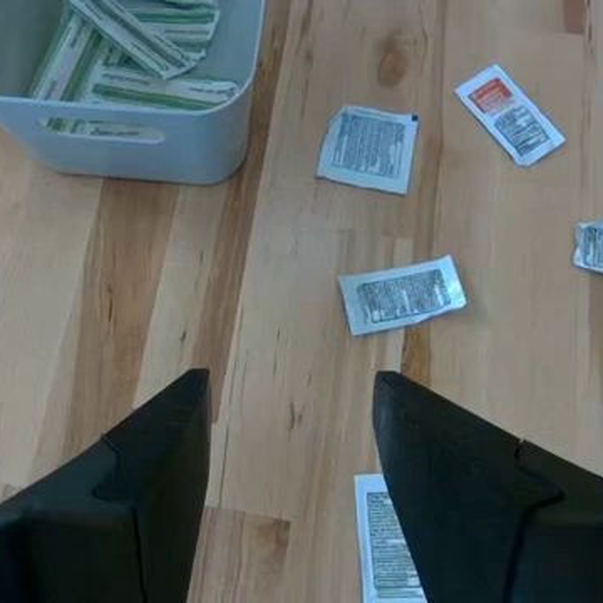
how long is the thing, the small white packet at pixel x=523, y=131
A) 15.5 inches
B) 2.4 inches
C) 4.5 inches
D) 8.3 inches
B
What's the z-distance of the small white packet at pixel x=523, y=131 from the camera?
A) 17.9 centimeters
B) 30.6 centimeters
B
